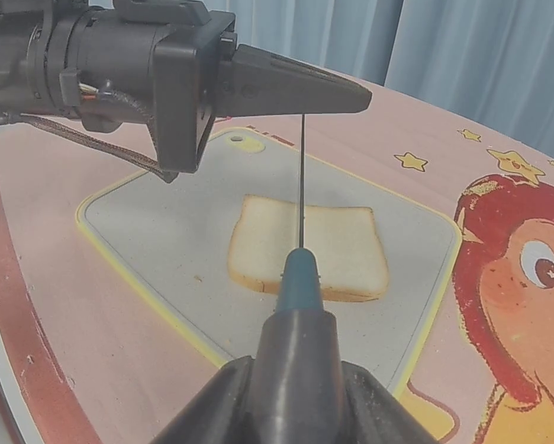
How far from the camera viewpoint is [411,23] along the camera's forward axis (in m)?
0.767

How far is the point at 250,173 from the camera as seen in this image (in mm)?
270

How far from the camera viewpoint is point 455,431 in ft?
0.397

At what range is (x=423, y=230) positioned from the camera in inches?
8.86

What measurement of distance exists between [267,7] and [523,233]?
1.330 meters

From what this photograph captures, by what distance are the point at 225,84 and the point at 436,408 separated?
19.4 cm

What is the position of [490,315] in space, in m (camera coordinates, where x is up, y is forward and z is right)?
(-0.063, 0.170, 0.139)

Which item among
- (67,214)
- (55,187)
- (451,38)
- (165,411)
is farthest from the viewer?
(451,38)

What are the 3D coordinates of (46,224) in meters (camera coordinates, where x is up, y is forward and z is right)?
(-0.004, 0.212, -0.182)

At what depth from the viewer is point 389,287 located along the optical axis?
0.602 ft

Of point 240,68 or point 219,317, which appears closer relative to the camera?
point 240,68

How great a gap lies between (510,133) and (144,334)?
3.373 feet

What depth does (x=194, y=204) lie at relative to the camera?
0.235 metres

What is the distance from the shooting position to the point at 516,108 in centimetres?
70.4

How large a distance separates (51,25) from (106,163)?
17.8cm

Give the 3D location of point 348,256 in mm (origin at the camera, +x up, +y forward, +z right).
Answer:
(-22, 189, 45)

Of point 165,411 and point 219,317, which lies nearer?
point 165,411

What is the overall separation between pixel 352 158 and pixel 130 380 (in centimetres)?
26.7

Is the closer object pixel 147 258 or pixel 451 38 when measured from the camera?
pixel 147 258

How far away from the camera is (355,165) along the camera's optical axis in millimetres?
293

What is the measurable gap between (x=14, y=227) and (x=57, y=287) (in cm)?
8.7

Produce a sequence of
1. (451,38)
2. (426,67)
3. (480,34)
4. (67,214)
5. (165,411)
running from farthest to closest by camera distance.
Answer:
(426,67) > (451,38) > (480,34) > (67,214) > (165,411)

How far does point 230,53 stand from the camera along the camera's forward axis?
0.446ft
